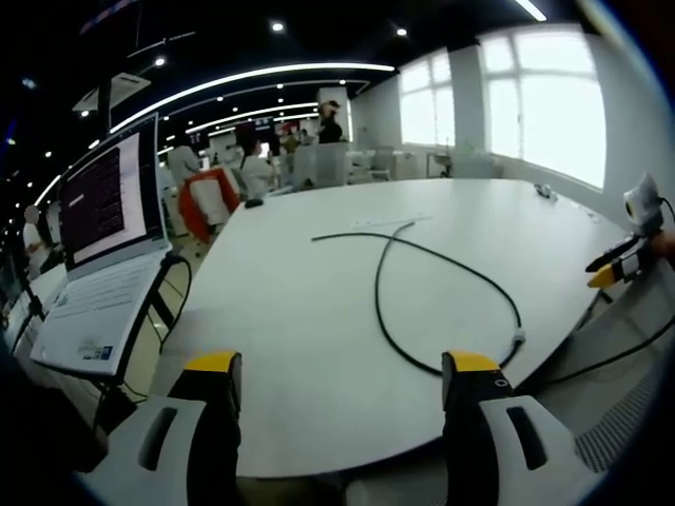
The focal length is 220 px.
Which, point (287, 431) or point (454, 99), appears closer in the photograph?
point (287, 431)

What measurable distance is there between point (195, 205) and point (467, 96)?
136.05 inches

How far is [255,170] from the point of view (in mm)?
2230

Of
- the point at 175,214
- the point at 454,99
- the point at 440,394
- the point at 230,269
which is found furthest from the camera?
the point at 175,214

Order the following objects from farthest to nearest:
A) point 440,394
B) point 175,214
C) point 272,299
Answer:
point 175,214, point 272,299, point 440,394

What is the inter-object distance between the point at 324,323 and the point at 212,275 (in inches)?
13.21

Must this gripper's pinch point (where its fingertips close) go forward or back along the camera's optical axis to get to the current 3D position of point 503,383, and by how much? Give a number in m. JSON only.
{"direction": "back", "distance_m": 0.050}

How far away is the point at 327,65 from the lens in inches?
120.90

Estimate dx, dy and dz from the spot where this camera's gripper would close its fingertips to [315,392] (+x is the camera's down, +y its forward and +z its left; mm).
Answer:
(114, 125, 32)

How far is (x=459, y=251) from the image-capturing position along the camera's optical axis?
0.500 meters

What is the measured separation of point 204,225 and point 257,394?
7.068ft

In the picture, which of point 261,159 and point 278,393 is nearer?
point 278,393

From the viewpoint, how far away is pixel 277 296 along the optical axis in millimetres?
415

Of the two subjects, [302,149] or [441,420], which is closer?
[441,420]

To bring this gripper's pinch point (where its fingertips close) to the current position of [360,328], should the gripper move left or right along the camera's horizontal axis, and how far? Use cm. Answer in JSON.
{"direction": "right", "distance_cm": 3.0}

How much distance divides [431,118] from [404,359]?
3744 millimetres

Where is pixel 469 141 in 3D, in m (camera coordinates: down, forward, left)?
(-1.469, 2.264, -1.703)

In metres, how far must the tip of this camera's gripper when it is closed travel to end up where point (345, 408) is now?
0.160

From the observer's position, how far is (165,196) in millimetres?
2555

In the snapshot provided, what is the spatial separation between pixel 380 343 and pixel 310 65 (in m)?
4.621

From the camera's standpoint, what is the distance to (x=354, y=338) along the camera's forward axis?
31.4cm

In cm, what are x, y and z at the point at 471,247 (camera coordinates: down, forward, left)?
(-2.0, 51.5, -35.2)

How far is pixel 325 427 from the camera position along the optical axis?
0.645 ft

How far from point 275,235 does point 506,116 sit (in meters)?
2.897

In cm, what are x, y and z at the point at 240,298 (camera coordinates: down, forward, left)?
(8.9, 41.3, 19.6)

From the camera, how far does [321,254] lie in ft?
1.789

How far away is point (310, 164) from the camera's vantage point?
157.8 centimetres
